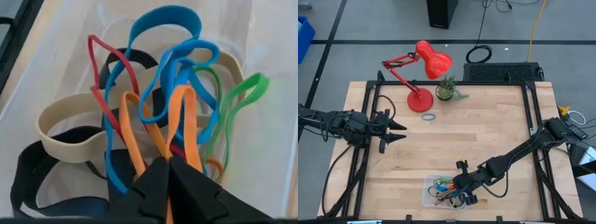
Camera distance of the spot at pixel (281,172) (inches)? 6.8
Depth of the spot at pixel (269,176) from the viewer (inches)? 6.7
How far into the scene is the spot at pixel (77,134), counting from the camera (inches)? 6.3
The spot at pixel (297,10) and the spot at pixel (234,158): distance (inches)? 5.7
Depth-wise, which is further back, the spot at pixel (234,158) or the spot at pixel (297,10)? spot at pixel (297,10)
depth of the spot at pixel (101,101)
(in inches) 6.1
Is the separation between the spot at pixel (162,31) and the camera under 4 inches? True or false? false
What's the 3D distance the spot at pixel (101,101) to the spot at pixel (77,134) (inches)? 1.1
